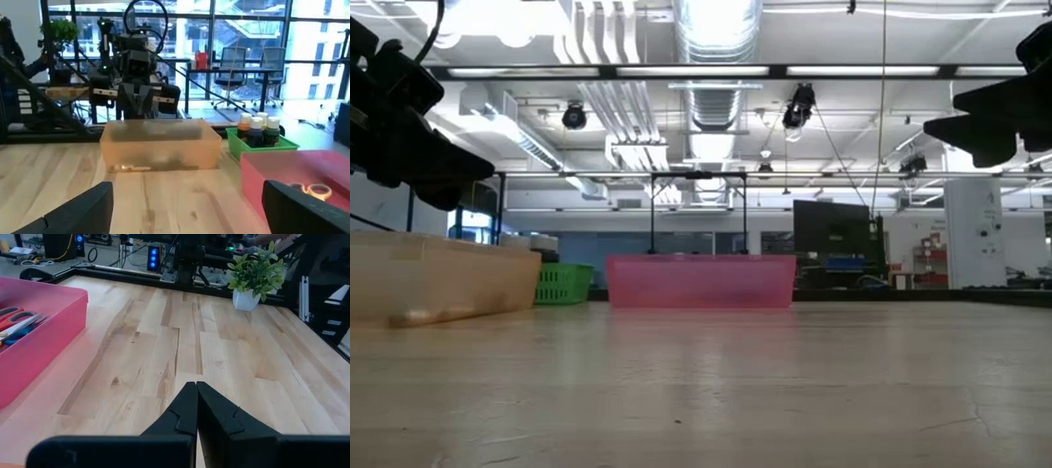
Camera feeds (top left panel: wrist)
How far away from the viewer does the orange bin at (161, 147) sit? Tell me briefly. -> Looks like 55.5 cm.
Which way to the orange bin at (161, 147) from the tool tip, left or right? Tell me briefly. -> Left.
